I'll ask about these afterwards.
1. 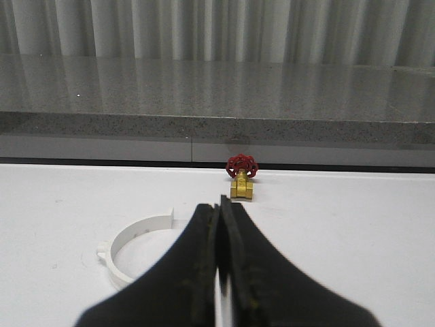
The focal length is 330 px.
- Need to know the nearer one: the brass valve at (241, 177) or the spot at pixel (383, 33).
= brass valve at (241, 177)
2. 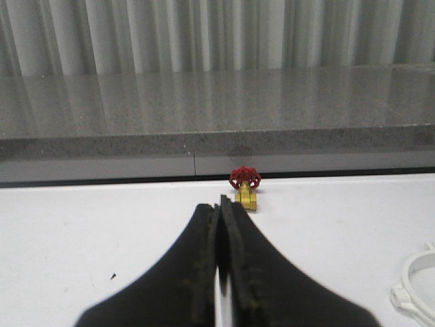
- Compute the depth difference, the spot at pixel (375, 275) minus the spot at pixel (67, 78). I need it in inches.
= -29.2
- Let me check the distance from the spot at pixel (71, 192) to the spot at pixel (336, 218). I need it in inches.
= 17.2
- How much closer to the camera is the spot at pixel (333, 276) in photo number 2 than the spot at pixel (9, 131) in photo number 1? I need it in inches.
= 7.6
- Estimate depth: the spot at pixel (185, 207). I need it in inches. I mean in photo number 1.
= 18.8
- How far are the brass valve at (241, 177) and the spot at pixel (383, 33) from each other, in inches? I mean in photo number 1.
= 34.7
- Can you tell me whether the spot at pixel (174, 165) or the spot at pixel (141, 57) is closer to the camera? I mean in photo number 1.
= spot at pixel (174, 165)
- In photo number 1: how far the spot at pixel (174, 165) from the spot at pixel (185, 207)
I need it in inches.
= 5.4
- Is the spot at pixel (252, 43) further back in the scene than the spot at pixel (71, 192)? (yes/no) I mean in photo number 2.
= Yes.
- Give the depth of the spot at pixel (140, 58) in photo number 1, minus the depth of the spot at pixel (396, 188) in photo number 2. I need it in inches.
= 22.8
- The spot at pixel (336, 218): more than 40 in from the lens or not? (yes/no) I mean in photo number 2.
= No.
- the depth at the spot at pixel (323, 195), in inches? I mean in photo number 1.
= 20.3
